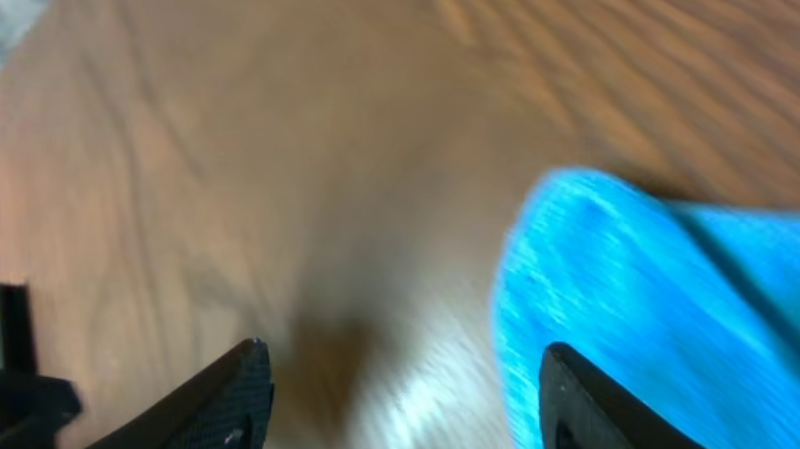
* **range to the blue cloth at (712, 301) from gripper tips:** 0.118 m
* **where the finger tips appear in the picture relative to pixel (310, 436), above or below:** above
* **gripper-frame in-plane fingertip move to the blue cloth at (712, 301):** right 0.101 m / down 0.022 m
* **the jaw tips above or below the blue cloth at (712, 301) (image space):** below
